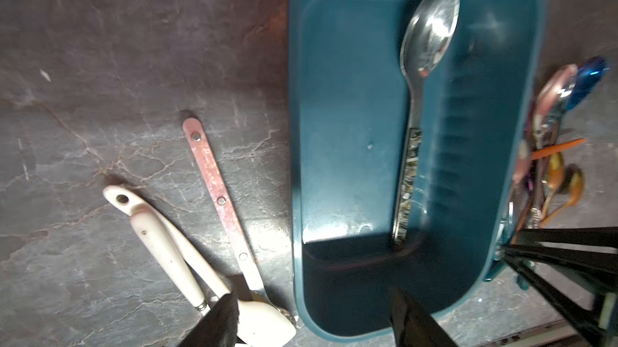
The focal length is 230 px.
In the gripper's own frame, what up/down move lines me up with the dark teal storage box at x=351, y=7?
up 11.2cm

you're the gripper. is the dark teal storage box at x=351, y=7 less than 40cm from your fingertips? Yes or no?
yes

